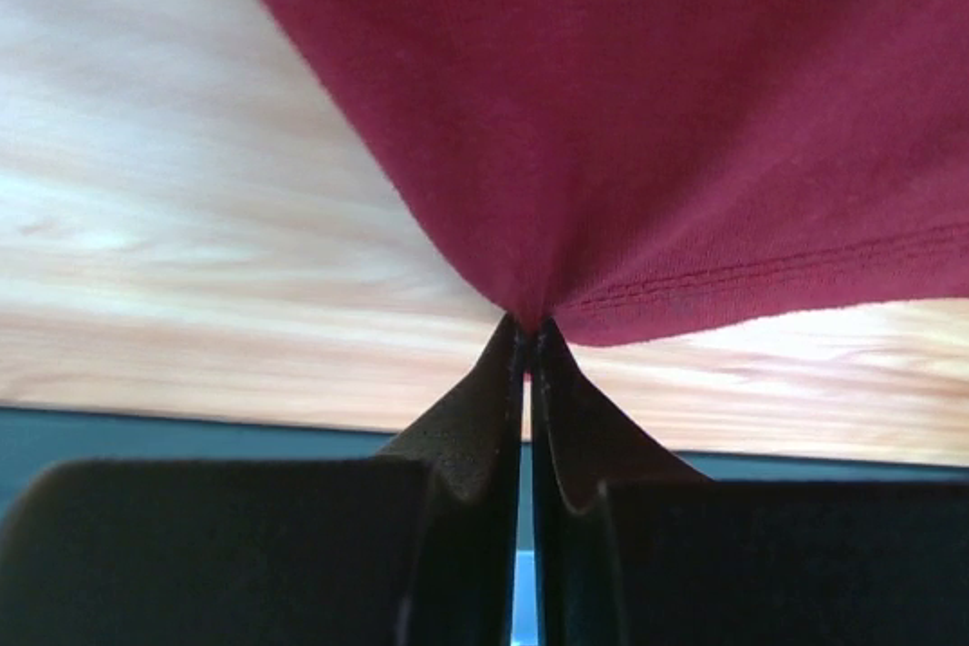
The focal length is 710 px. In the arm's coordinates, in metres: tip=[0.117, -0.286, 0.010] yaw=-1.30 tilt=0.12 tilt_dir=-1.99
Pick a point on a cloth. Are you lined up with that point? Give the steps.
Cloth: pixel (664, 33)
Going straight down, the gripper lands at: (525, 316)
Gap right in the picture ≈ 0.018 m
Gap up in the picture ≈ 0.073 m
Picture right, in the arm's axes = (cos(yaw), sin(yaw)) = (cos(-1.30), sin(-1.30)) = (0.267, -0.964)
Picture up, in the arm's axes = (-sin(yaw), cos(yaw)) = (0.964, 0.267)
Move = gap right × picture right + gap up × picture up = 0.018 × (0.267, -0.964) + 0.073 × (0.964, 0.267) = (0.075, 0.002) m
Goal = tip + move = (0.117, -0.286) + (0.075, 0.002) = (0.192, -0.284) m
Length of the move = √(0.075² + 0.002²) = 0.075 m
Lined up (within 0.02 m)? 0.075 ≥ 0.02, so no
